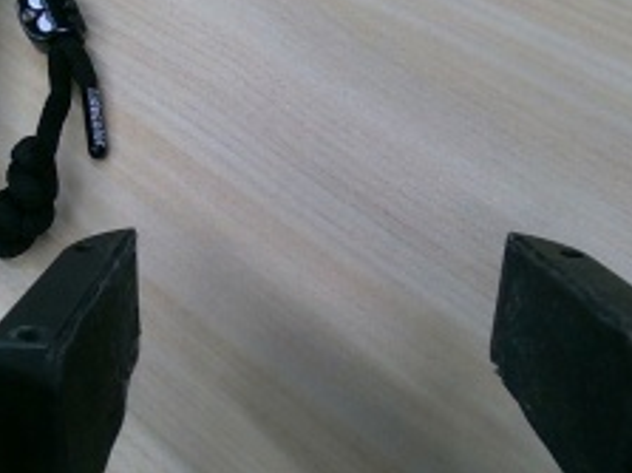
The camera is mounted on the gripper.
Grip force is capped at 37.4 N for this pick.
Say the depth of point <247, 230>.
13.4 cm
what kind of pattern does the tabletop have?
It has a light wood grain with streaks running diagonally across it.
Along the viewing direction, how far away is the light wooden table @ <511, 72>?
14.4 cm
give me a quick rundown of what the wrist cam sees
Two dark gripper fingers come in from the lower left and lower right, over a pale wood-grain surface. A black knotted cord with a shiny dark piece on it sits at the upper left, partly cut off by the frame. The area between the fingers is empty.
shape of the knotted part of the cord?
Lumpy and rounded
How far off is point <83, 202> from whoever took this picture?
13.6 cm
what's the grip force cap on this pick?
37.4 N
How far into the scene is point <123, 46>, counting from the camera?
14.8 cm
